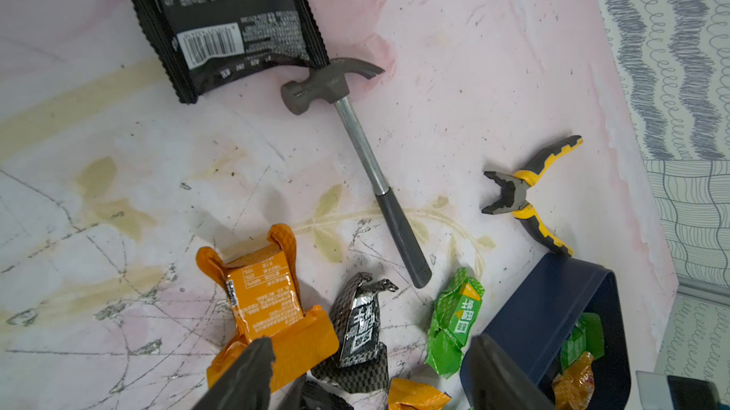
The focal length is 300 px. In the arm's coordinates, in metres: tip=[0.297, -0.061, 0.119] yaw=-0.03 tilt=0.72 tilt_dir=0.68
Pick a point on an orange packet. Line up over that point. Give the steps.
Orange packet: at (270, 299)
Spot straight below the gripper: (288, 280)
Gap right in the image: about -0.009 m
Gap up in the image: about -0.008 m
Image right, in the arm's axes = (cos(yaw), sin(yaw)) = (cos(-0.03), sin(-0.03)) = (1.000, -0.030)
Image up, in the arm's axes = (-sin(yaw), cos(yaw)) = (0.030, 1.000)
Move = gap right * image right + gap up * image up = -0.009 * (1.000, -0.030) + (-0.008) * (0.030, 1.000) = (-0.009, -0.008) m
New position = tip + move = (0.297, -0.061) + (-0.009, -0.008) = (0.288, -0.069) m
Distance to move = sqrt((-0.009)^2 + (-0.008)^2) = 0.012 m
Lined up before moving (within 0.02 m)? 0.012 < 0.02, so yes
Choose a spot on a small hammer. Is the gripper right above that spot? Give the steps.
Small hammer: at (366, 158)
Spot straight below the gripper: (288, 280)
Gap right in the image: about 0.054 m
Gap up in the image: about 0.065 m
Image right, in the arm's axes = (cos(yaw), sin(yaw)) = (cos(-0.03), sin(-0.03)) = (1.000, -0.030)
Image up, in the arm's axes = (-sin(yaw), cos(yaw)) = (0.030, 1.000)
Move = gap right * image right + gap up * image up = 0.054 * (1.000, -0.030) + 0.065 * (0.030, 1.000) = (0.056, 0.063) m
New position = tip + move = (0.297, -0.061) + (0.056, 0.063) = (0.353, 0.002) m
Distance to move = sqrt(0.056^2 + 0.063^2) = 0.084 m
Lined up (within 0.02 m)? 0.084 >= 0.02, so no
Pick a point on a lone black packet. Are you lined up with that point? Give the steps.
Lone black packet: at (230, 36)
Spot straight below the gripper: (288, 280)
Gap right in the image: about -0.028 m
Gap up in the image: about 0.114 m
Image right, in the arm's axes = (cos(yaw), sin(yaw)) = (cos(-0.03), sin(-0.03)) = (1.000, -0.030)
Image up, in the arm's axes = (-sin(yaw), cos(yaw)) = (0.030, 1.000)
Move = gap right * image right + gap up * image up = -0.028 * (1.000, -0.030) + 0.114 * (0.030, 1.000) = (-0.025, 0.115) m
New position = tip + move = (0.297, -0.061) + (-0.025, 0.115) = (0.272, 0.054) m
Distance to move = sqrt((-0.025)^2 + 0.115^2) = 0.118 m
Lined up (within 0.02 m)? 0.118 >= 0.02, so no
